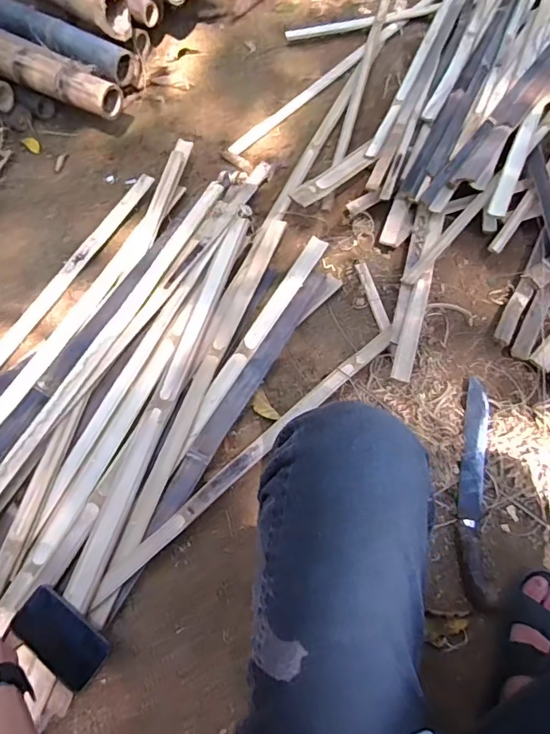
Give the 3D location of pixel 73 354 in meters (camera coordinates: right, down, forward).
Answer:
(-0.355, -0.021, 0.868)

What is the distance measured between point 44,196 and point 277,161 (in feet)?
1.704

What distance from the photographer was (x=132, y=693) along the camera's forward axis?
2.372 ft

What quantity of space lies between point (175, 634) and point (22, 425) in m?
0.415

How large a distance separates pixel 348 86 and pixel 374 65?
94 mm

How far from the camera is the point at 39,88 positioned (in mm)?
1070

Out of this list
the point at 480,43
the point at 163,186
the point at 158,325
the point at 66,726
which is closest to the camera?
the point at 66,726

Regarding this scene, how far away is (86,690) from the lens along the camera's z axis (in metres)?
0.714

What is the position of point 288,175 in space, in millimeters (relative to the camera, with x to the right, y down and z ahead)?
(30, -422, 1088)

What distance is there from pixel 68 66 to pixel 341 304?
79.5cm

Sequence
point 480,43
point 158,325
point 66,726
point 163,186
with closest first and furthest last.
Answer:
point 66,726 < point 158,325 < point 163,186 < point 480,43

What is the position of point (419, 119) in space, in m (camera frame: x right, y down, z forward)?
(0.307, -0.527, 1.049)

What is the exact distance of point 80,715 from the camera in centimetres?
71.3

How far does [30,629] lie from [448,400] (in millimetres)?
742

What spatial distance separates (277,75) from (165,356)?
79.4 centimetres

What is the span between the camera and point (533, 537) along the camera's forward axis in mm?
784

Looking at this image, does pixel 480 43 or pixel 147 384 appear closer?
pixel 147 384

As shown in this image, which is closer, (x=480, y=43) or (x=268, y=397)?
(x=268, y=397)

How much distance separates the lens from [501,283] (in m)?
0.949

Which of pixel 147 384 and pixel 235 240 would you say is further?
pixel 235 240

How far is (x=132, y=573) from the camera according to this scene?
0.753 metres

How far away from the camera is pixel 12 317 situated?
94.4 centimetres

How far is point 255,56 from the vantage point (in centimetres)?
124.1
